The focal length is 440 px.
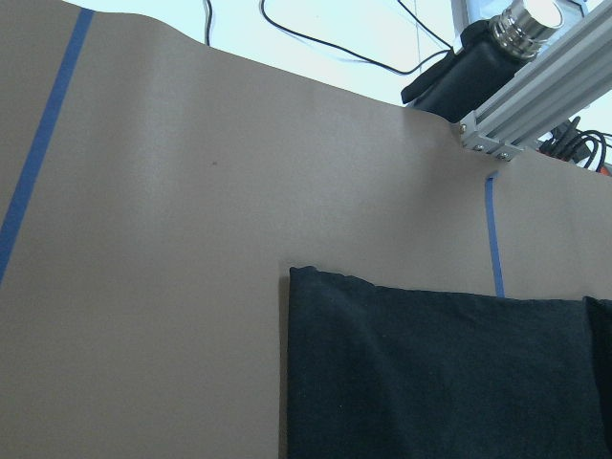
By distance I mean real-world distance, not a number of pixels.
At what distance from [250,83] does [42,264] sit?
0.741 feet

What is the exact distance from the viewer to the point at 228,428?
288 millimetres

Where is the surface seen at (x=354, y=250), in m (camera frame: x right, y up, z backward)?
(0.040, -0.015, -0.376)

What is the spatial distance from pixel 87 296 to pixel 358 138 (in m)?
0.269

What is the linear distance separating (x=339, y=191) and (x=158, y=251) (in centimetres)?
16.3

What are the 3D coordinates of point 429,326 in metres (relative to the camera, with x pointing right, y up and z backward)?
(0.102, -0.078, -0.368)

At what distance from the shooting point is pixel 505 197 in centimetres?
47.0

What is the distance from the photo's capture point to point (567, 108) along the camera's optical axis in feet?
1.331

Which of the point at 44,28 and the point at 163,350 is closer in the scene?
the point at 163,350

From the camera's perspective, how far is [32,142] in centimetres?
30.9

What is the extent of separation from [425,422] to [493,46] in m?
0.342

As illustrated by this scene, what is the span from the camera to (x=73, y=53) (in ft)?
1.133

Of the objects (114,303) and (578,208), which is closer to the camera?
(114,303)

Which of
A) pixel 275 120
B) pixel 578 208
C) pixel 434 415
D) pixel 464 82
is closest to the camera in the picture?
pixel 434 415

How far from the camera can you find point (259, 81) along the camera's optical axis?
40.4 cm

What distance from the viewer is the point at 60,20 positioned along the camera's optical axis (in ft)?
1.156

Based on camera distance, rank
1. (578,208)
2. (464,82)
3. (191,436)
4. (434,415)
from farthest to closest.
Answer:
(578,208) → (464,82) → (434,415) → (191,436)

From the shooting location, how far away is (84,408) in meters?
0.263

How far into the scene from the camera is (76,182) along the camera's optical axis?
31.0cm

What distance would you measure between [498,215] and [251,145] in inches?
10.37

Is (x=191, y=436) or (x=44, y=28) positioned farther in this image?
(x=44, y=28)

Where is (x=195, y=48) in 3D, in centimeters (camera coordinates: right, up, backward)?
(-9.7, 16.2, -39.1)

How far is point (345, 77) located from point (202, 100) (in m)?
0.282
